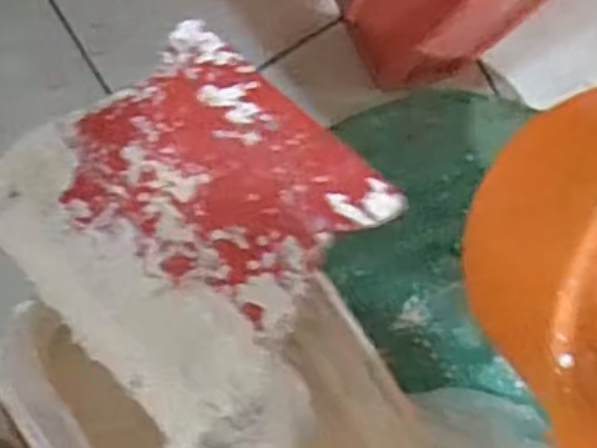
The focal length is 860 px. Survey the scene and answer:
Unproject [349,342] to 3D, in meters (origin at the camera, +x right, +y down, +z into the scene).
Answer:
(0.018, 0.043, 0.313)

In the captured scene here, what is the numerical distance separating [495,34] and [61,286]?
0.495m

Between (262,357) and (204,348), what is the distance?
0.062 feet

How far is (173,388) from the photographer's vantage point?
0.269m

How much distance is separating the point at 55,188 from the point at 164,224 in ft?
0.140

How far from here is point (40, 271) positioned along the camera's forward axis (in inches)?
11.26

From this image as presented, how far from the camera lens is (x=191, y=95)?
0.308m

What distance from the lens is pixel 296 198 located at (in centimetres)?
29.0

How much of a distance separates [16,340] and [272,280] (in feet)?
0.310

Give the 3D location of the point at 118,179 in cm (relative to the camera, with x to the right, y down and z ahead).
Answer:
(-6.4, -1.5, 29.9)

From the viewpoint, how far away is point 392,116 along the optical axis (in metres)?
0.561

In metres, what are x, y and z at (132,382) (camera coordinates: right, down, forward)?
(-0.054, 0.051, 0.270)

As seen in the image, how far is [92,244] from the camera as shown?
0.289m

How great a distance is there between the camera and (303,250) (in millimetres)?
283

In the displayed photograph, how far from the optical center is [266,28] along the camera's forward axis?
30.01 inches

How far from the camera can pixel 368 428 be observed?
34.0cm
